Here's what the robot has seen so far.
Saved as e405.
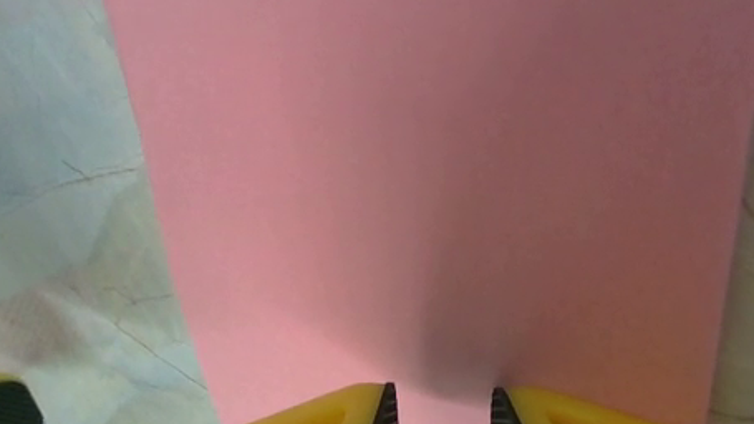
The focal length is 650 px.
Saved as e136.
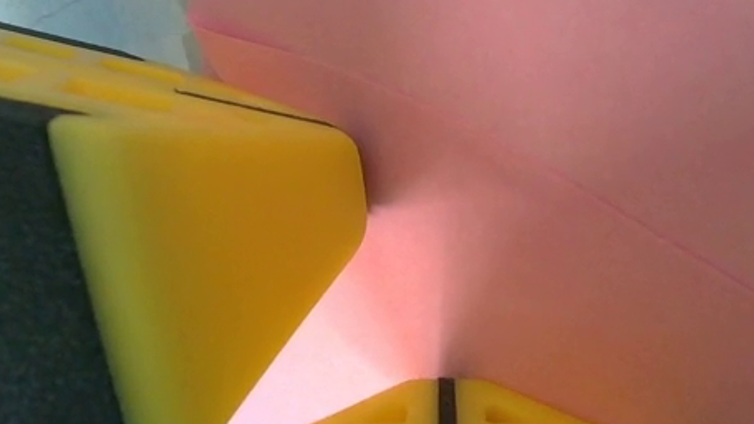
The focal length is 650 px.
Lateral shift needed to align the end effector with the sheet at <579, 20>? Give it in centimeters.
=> Right by 1.2 cm
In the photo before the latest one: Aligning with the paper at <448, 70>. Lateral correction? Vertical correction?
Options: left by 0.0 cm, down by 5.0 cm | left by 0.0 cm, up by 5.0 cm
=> left by 0.0 cm, up by 5.0 cm
